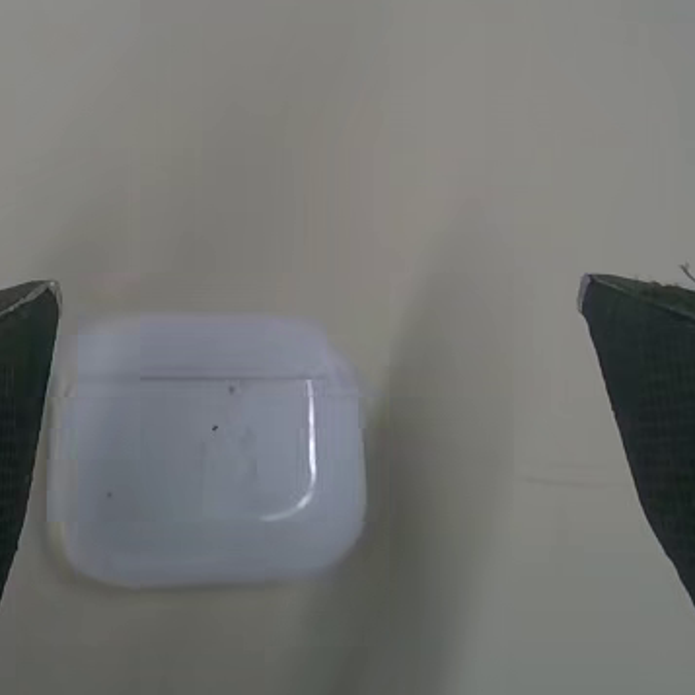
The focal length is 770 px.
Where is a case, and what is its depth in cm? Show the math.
Pixel: (211, 446)
Endpoints: (206, 316), (206, 583)
Apparent size = 583 - 316 = 267 px
True size ≈ 4.8 cm
Depth = focal length * true size / apparent size = 770 * 4.8 / 267 = 13.8 cm
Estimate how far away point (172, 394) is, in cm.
14.2
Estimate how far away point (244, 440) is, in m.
0.142
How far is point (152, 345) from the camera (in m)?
0.146
